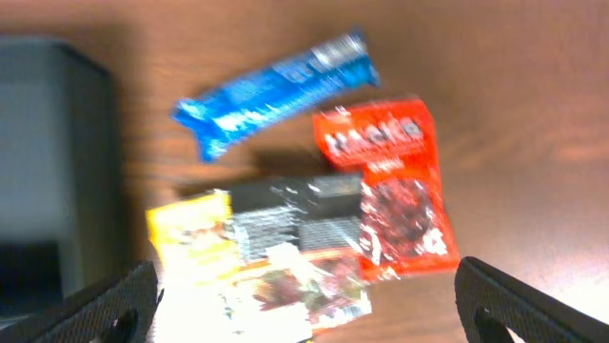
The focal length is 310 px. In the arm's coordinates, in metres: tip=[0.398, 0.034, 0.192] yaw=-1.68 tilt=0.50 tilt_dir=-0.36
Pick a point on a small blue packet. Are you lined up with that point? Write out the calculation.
Small blue packet: pixel (284, 89)
Spot straight below the gripper: (276, 224)
Offset right in the image ≈ 0.005 m
Offset up in the image ≈ 0.111 m
Image right, in the arm's axes = (cos(yaw), sin(yaw)) = (cos(-1.68), sin(-1.68)) = (-0.109, -0.994)
Image up, in the arm's axes = (-sin(yaw), cos(yaw)) = (0.994, -0.109)
Move = offset right × image right + offset up × image up = 0.005 × (-0.109, -0.994) + 0.111 × (0.994, -0.109) = (0.110, -0.017) m
Goal = tip + move = (0.398, 0.034) + (0.110, -0.017) = (0.508, 0.017) m
Length of the move = √(0.110² + (-0.017)²) = 0.111 m
Lined up (within 0.02 m)? 0.111 ≥ 0.02, so no
